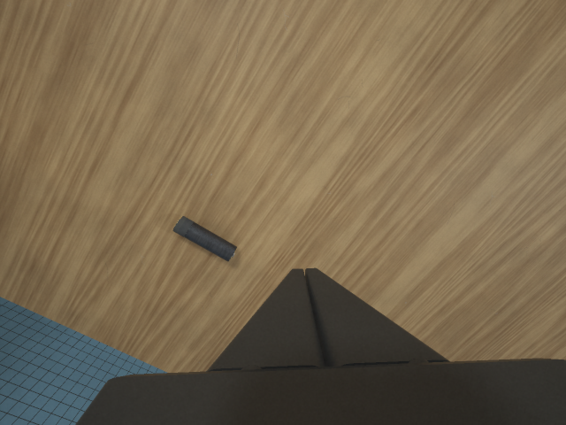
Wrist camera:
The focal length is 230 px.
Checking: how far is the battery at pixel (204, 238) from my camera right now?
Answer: 0.182 m or so.
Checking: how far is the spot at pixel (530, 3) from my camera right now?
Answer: 0.156 m or so.
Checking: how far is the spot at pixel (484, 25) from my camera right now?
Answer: 0.159 m or so.
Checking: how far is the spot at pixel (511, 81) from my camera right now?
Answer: 0.170 m or so.
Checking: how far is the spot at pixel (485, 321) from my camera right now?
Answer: 0.233 m or so.
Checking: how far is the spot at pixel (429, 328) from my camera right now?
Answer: 0.233 m or so.
